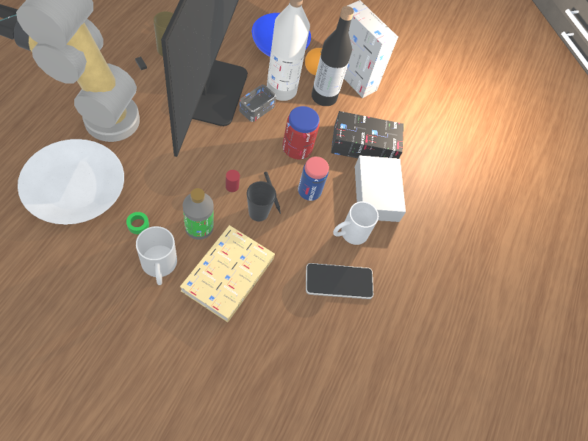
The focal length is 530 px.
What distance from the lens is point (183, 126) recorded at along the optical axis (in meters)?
1.24

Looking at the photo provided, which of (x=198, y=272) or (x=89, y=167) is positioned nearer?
(x=198, y=272)

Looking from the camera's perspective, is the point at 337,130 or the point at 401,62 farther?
the point at 401,62

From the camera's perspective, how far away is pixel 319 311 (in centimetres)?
121.2

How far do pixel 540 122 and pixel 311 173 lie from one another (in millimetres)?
798

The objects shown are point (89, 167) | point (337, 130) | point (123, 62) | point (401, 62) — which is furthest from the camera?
point (401, 62)

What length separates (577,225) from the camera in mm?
1426

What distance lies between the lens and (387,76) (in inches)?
62.76

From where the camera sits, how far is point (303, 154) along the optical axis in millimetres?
1383

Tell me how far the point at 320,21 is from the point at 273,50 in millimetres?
381

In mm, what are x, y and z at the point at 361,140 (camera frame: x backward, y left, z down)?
(-1384, -178, -210)

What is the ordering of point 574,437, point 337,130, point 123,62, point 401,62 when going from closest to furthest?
point 574,437 → point 337,130 → point 123,62 → point 401,62

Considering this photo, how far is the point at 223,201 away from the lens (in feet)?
4.31

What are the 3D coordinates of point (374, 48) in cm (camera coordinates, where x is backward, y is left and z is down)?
(-139.1, -21.1, -45.1)

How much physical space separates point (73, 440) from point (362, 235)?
746 millimetres

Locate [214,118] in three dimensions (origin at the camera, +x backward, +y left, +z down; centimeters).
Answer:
(-141.9, 21.4, -27.3)

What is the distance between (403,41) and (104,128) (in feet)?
3.12

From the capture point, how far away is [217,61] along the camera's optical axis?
1.52 m

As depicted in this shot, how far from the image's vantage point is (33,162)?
4.174 ft

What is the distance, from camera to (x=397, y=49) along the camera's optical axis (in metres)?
1.65

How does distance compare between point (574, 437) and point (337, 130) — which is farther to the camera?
point (337, 130)

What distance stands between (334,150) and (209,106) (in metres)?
0.36

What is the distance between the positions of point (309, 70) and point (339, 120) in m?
0.22
